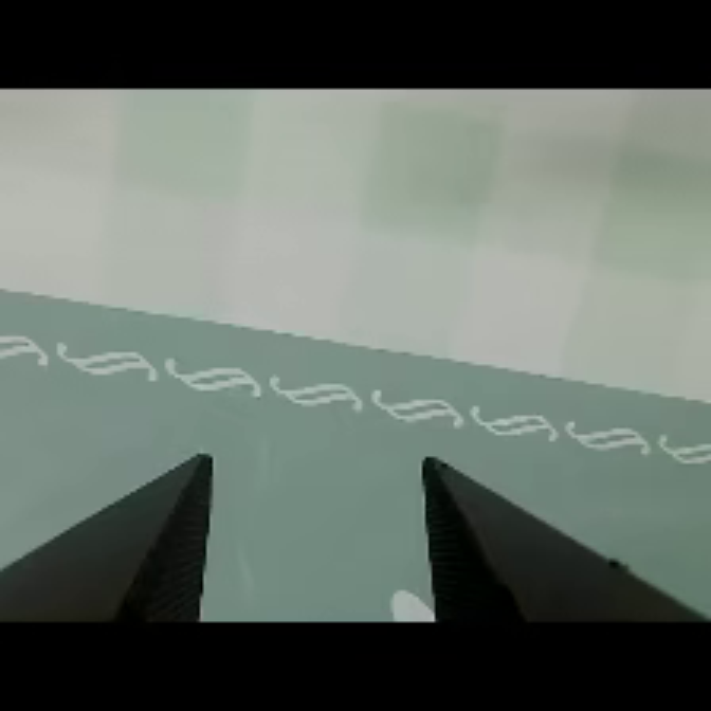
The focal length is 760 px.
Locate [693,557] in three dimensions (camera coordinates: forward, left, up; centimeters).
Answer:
(27.9, -13.2, -6.9)

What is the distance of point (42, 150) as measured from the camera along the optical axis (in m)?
0.231

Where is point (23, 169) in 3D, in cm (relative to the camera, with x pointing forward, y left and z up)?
(23.3, 9.4, 6.1)

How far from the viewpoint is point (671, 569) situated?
0.916ft

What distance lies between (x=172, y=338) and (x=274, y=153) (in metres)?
0.067

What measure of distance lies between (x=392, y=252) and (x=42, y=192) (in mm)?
110

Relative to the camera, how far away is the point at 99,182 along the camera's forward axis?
0.235m

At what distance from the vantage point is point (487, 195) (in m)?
0.243

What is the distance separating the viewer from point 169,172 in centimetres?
23.5

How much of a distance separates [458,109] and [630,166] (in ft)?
0.192

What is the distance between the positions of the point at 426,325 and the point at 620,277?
0.216ft

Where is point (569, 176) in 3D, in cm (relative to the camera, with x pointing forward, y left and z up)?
(24.3, -7.6, 6.1)

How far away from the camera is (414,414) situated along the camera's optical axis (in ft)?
0.849

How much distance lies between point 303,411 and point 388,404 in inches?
1.14

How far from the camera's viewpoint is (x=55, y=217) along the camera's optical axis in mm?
236

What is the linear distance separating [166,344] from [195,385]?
0.65 inches

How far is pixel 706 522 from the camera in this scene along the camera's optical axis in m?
0.276

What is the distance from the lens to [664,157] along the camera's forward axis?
0.797 feet
